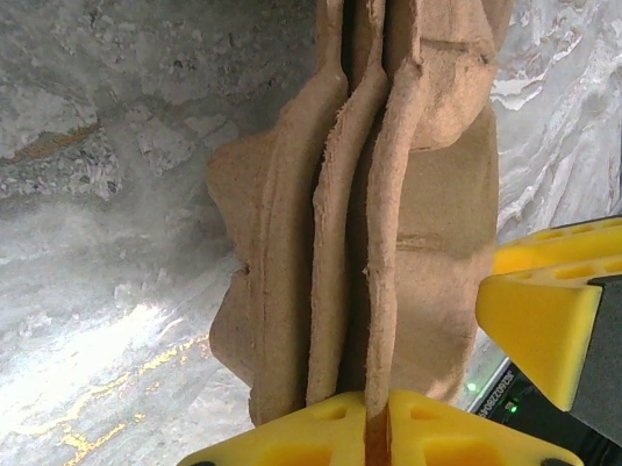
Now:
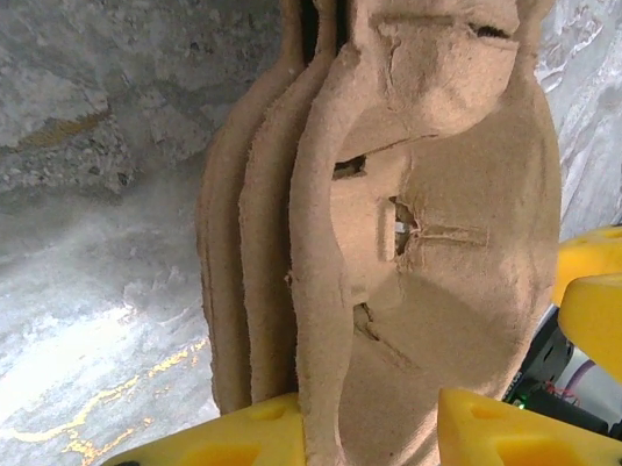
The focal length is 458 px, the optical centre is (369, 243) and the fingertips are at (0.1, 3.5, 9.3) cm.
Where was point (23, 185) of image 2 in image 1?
[19, 193]
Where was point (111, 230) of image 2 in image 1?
[101, 235]
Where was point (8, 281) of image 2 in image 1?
[5, 282]
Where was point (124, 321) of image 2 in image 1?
[115, 320]
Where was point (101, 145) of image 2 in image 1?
[91, 156]
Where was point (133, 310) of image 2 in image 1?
[123, 310]
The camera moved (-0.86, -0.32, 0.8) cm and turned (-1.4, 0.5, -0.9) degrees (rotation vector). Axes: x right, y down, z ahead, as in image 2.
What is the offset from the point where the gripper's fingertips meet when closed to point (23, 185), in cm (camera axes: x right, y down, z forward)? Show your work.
Match in image 1: (19, 193)
Lens distortion: small
Without the rotation = (19, 193) rotated by (1.4, -0.5, 0.9) degrees = (12, 176)
Disparity in x = 12 - 23 = -11 px
Pixels from centre = 12 - 369 = -357 px
Depth = (focal length × move right - pixels from centre × move ahead) / disparity = (458 × (-0.86) - (-357) × 0.8) / (-11) = (-393.88 - (-285.6)) / (-11) = -108.28 / (-11) = 9.8 cm
Right of the camera = (x - centre x) × depth / focal length = (23 - 369) × 9.8 / 458 = -7.4 cm
Down from the camera = (y - centre y) × depth / focal length = (185 - 243) × 9.8 / 458 = -1.2 cm
From the fingertips = (right, down, depth) - fingertips = (-7.4, -1.2, 9.8) - (0.1, 3.5, 9.3) = (-7.5, -4.7, 0.5) cm
If I closed now, would that point be between the fingertips? no
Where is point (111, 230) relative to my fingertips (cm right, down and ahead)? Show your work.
Match in image 1: (101, 235)
Lens distortion: small
Without the rotation = (101, 235) rotated by (1.4, -0.5, 0.9) degrees = (96, 219)
Disparity in x = 96 - 111 = -15 px
Pixels from centre = 96 - 369 = -273 px
Depth = (focal length × move right - pixels from centre × move ahead) / disparity = (458 × (-0.86) - (-273) × 0.8) / (-15) = (-393.88 - (-218.4)) / (-15) = -175.48 / (-15) = 11.7 cm
Right of the camera = (x - centre x) × depth / focal length = (111 - 369) × 11.7 / 458 = -6.6 cm
Down from the camera = (y - centre y) × depth / focal length = (230 - 243) × 11.7 / 458 = -0.3 cm
From the fingertips = (right, down, depth) - fingertips = (-6.6, -0.3, 11.7) - (0.1, 3.5, 9.3) = (-6.7, -3.8, 2.4) cm
If I closed now, would that point be between the fingertips? no
